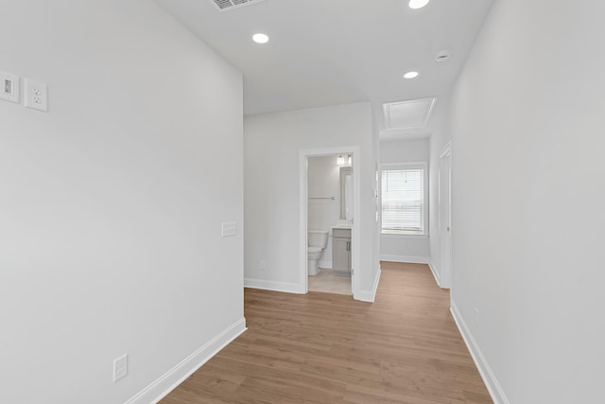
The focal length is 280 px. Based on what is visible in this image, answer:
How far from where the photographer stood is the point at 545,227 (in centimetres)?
134

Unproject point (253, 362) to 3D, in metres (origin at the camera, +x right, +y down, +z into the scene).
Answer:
(-0.41, 1.34, 2.37)

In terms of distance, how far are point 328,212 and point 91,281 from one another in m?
4.54

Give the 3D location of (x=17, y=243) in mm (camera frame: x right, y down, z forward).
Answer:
(-1248, 182, 1243)

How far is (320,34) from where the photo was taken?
2.32m

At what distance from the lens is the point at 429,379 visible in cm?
215

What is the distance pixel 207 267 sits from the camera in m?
2.44

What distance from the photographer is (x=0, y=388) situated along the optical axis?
1186mm

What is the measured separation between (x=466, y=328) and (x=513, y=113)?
2.07 meters

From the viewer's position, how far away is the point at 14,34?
1.25 m

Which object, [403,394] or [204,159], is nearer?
[403,394]

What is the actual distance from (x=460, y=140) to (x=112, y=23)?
310cm

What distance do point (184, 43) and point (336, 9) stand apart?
1.18 metres

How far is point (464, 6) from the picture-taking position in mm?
2016

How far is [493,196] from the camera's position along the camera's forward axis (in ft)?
6.61

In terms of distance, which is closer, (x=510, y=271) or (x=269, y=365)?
(x=510, y=271)

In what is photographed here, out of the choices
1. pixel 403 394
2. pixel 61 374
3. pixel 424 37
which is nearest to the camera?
pixel 61 374

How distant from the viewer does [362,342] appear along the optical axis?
274 cm

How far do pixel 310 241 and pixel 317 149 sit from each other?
224 cm

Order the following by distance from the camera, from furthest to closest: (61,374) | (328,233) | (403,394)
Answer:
(328,233)
(403,394)
(61,374)

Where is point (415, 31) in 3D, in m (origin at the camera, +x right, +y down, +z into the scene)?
(0.92, -1.38, 2.30)

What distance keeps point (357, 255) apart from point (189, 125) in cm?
268

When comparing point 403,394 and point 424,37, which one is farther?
point 424,37
